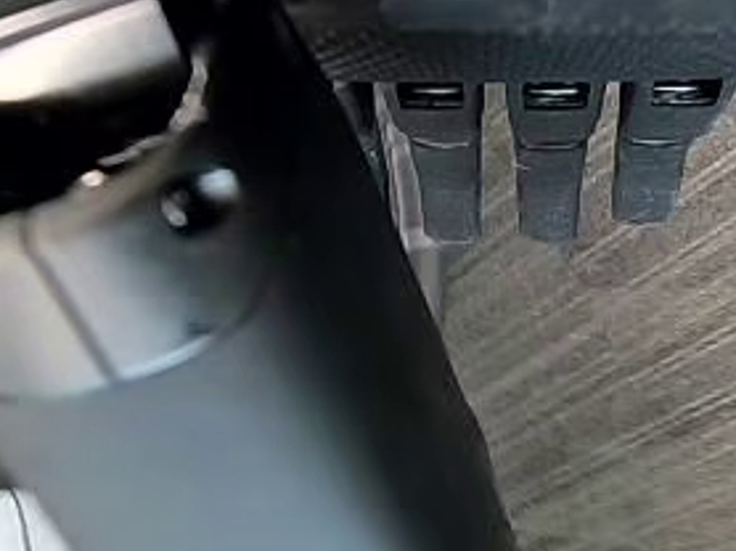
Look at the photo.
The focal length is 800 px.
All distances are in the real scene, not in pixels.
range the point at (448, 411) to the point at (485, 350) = 74 cm
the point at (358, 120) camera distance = 13 cm
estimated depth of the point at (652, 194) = 16 cm
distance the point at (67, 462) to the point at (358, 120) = 9 cm
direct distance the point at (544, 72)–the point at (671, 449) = 65 cm
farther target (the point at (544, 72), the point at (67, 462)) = The point at (544, 72)
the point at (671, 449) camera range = 67 cm
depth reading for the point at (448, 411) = 7 cm
